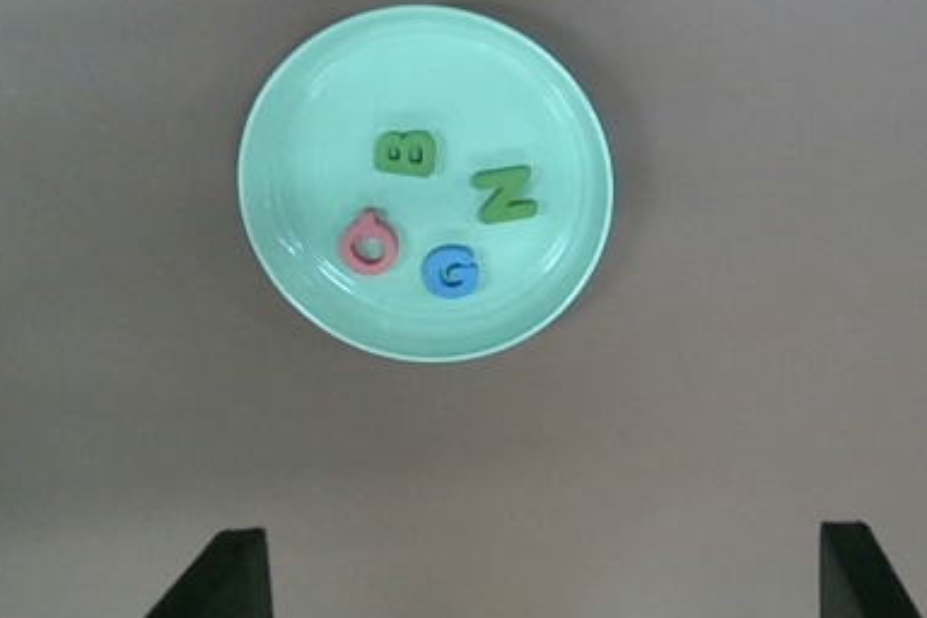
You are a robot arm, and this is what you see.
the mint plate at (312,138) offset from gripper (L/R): Left by 14.6 cm
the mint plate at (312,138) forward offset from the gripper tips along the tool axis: 35.5 cm
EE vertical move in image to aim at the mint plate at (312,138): Up
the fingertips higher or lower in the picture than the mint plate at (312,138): Lower
